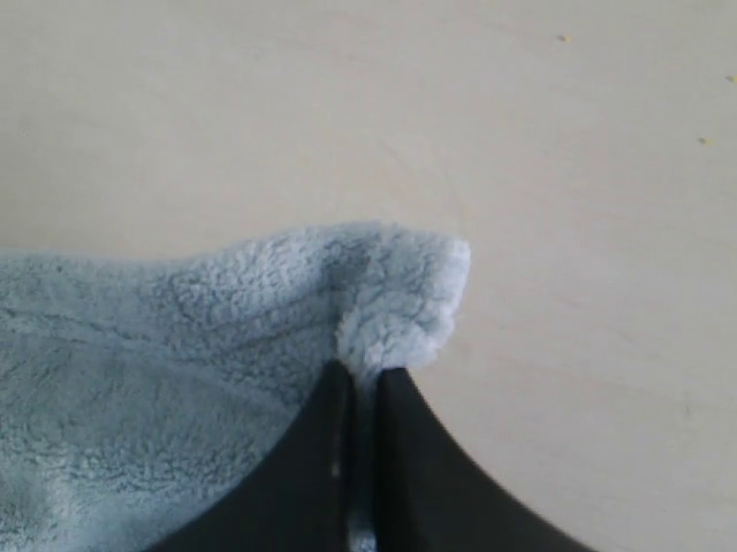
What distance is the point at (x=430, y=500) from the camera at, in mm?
roughly 69 mm
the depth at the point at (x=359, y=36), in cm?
roughly 18.3 cm
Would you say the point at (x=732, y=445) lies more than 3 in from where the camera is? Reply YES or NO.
YES
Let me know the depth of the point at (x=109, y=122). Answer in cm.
roughly 18.1 cm
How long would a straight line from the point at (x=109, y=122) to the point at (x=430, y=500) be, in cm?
roughly 16.0 cm
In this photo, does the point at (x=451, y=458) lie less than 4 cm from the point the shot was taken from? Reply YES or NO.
NO
